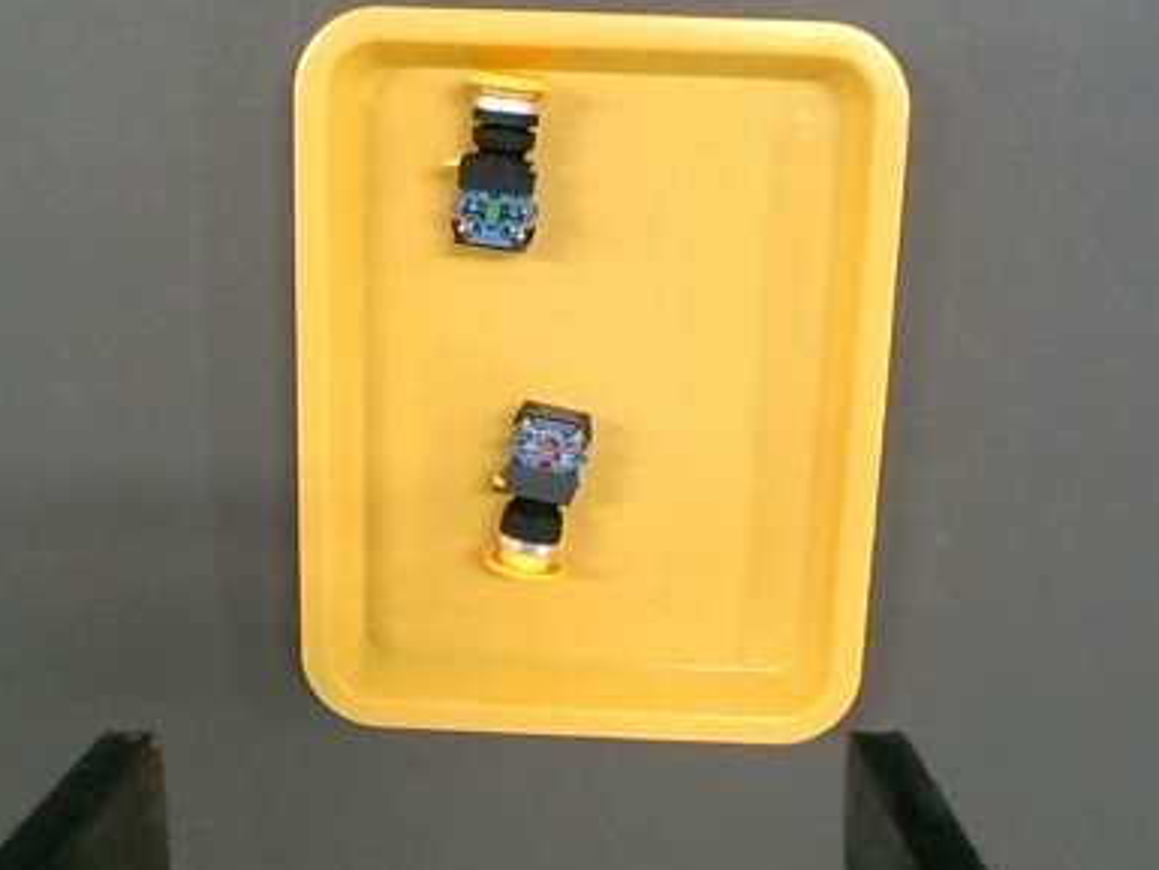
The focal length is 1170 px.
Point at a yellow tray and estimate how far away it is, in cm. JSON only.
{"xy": [693, 299], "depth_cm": 54.5}
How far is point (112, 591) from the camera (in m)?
0.584
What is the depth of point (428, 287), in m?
0.547
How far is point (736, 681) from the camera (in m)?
0.573
